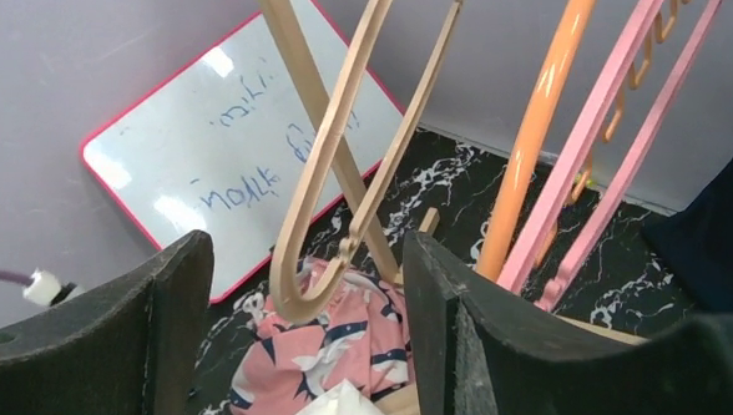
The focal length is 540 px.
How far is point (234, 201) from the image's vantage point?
784 mm

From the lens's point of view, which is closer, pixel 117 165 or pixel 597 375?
pixel 597 375

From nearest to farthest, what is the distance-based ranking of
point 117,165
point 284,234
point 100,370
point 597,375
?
point 597,375
point 100,370
point 284,234
point 117,165

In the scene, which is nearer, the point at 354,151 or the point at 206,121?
the point at 206,121

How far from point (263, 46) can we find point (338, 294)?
0.39m

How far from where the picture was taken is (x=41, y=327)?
0.256 ft

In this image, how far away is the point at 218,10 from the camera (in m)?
0.79

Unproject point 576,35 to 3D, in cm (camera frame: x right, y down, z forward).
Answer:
(9.2, -7.6, 23.9)

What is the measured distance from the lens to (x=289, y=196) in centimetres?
80.4

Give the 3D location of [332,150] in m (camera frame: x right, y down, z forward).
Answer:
(-0.018, -0.030, 0.282)

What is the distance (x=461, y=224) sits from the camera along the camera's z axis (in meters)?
0.78

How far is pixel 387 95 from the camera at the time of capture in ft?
2.79

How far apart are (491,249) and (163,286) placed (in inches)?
6.32

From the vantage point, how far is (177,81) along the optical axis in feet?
2.49

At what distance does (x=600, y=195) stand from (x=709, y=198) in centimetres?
13.9

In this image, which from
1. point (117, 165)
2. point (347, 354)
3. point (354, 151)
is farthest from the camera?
point (354, 151)

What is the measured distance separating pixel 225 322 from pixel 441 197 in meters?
0.37

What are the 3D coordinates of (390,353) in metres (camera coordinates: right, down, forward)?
(0.027, 0.166, 0.630)

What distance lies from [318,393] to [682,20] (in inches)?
21.79

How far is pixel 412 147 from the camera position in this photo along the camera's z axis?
35.75 inches

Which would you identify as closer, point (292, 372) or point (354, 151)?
point (292, 372)

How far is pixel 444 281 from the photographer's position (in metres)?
0.10

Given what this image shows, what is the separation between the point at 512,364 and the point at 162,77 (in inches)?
31.75
